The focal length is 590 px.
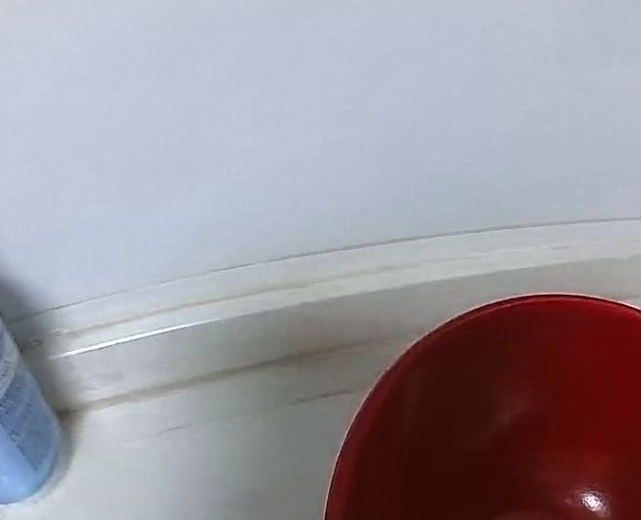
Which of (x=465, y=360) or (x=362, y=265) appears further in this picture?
(x=362, y=265)

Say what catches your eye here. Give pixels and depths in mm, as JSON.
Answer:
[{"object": "glossy red bowl", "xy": [575, 498], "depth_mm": 131}]

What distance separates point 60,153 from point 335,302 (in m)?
0.15

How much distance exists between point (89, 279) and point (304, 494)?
0.14 meters

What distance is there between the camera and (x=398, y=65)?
0.796 feet

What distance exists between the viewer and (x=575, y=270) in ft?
1.10

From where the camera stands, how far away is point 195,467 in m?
0.26

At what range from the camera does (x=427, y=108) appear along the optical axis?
0.26 metres

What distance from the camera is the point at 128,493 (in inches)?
9.55

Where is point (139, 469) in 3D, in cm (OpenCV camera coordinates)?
(-8.7, 9.4, 25.3)

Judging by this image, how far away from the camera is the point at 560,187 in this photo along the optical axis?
0.31m

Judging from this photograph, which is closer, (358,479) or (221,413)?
(358,479)

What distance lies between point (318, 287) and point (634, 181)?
7.98 inches

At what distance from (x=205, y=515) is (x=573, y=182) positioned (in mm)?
261

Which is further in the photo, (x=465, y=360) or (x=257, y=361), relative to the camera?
(x=257, y=361)

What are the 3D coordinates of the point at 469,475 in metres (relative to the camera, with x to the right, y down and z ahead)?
(0.035, 0.050, 0.128)

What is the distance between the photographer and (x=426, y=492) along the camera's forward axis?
0.400 ft

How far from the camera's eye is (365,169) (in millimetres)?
274
